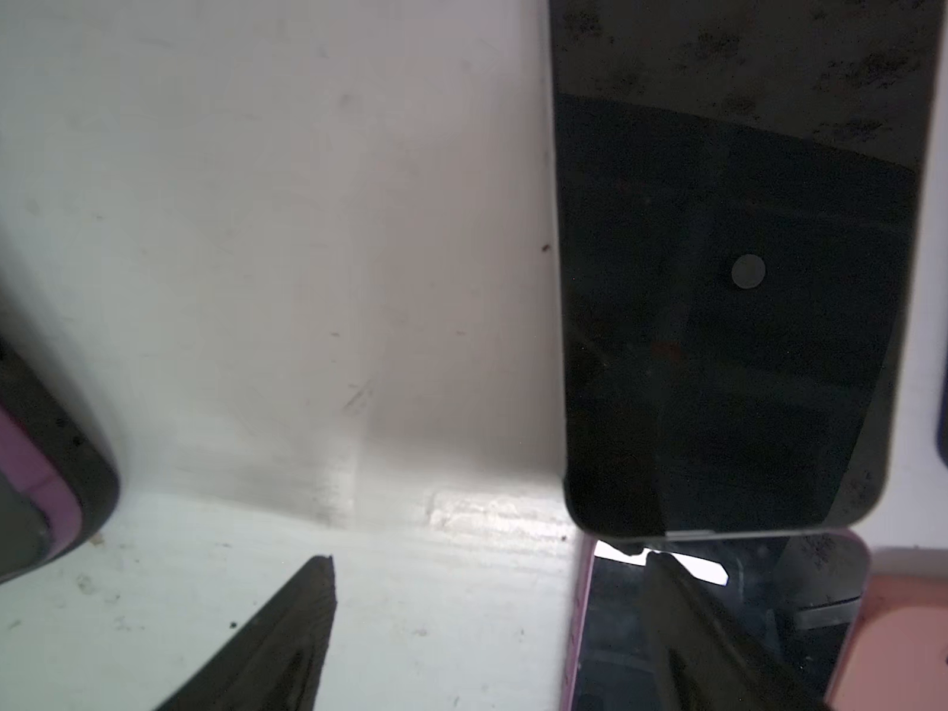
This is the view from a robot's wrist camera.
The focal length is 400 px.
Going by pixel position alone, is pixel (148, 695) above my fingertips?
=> No.
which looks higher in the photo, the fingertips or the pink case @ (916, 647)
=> In the photo, the fingertips appear higher than the pink case @ (916, 647).
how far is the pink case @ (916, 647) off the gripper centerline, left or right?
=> It comes to 12.6 cm right.
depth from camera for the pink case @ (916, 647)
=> Roughly 11.8 cm from the viewpoint.
